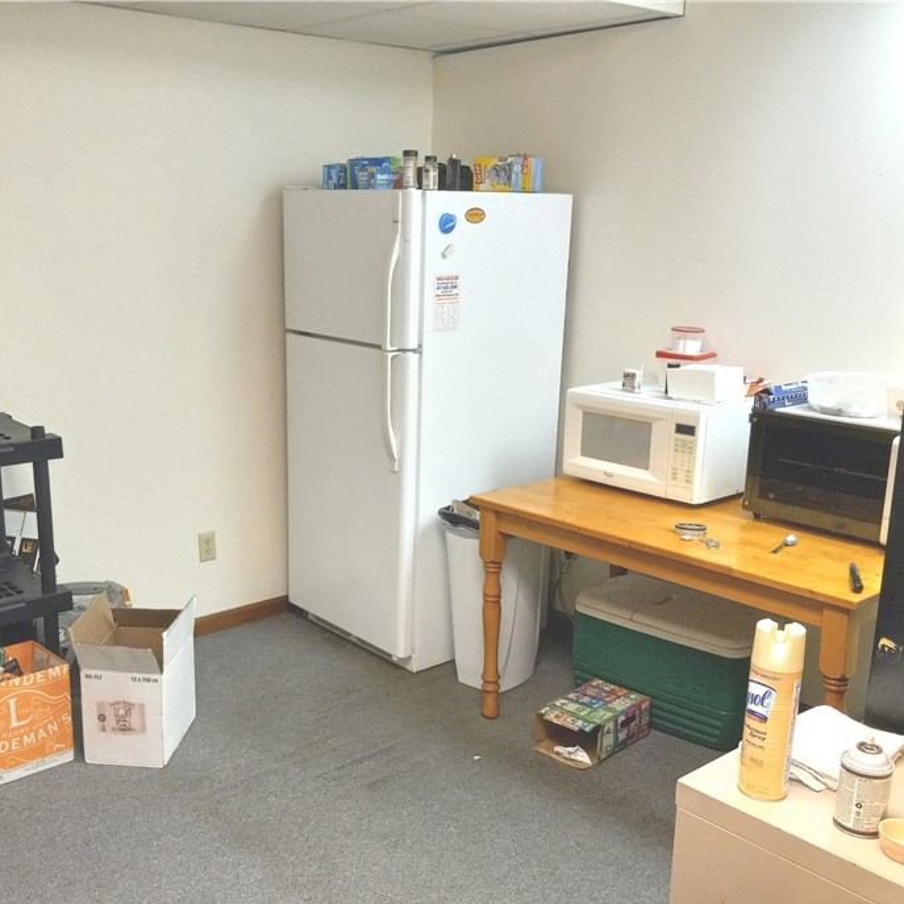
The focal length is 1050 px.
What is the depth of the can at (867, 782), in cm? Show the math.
Endpoints: (870, 738), (856, 836)
True size ≈ 13.7 cm
Apparent size = sqrt((870 - 856)^2 + (836 - 738)^2) = 99 px
Depth = focal length * true size / apparent size = 1050 * 13.7 / 99 = 145.3 cm
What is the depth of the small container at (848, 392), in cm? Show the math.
Endpoints: (807, 394), (890, 394)
True size ≈ 24.0 cm
Apparent size = 890 - 807 = 83 px
Depth = focal length * true size / apparent size = 1050 * 24.0 / 83 = 303.6 cm
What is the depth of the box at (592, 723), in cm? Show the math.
Endpoints: (539, 752), (642, 694)
True size ≈ 37.0 cm
Apparent size = sqrt((642 - 539)^2 + (752 - 694)^2) = 118 px
Depth = focal length * true size / apparent size = 1050 * 37.0 / 118 = 329.2 cm
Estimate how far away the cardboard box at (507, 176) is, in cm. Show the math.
Endpoints: (472, 173), (542, 173)
True size ≈ 24.8 cm
Apparent size = 542 - 472 = 70 px
Depth = focal length * true size / apparent size = 1050 * 24.8 / 70 = 372.0 cm
